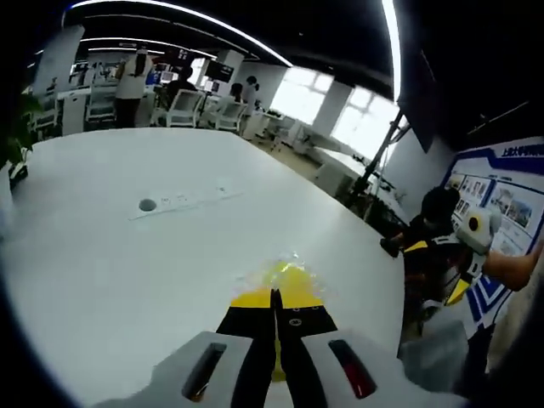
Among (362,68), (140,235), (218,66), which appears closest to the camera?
(140,235)

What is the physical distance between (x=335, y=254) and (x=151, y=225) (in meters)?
0.433

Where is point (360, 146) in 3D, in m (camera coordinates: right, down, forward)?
(2.218, -1.491, 4.154)

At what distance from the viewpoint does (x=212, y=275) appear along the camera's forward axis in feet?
0.856

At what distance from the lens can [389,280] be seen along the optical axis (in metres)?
0.432

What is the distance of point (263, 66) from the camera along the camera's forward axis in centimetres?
492.7

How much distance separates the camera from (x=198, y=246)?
29.7 cm

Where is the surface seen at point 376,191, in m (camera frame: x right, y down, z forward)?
(0.495, -0.060, 0.788)

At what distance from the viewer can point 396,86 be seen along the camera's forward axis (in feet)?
6.800

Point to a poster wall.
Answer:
(501, 195)

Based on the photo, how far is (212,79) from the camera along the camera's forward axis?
2738mm

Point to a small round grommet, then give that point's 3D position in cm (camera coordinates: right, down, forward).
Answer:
(148, 205), at (-26.7, 0.3, 31.0)

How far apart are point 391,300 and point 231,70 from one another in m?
3.927

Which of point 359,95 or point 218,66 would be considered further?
point 359,95

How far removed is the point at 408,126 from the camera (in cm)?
117.0

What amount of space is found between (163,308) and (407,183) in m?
4.721

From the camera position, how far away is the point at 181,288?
0.708ft

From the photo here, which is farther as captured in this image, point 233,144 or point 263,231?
point 233,144

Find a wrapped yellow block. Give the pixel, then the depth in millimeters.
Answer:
(291,279), 272 millimeters
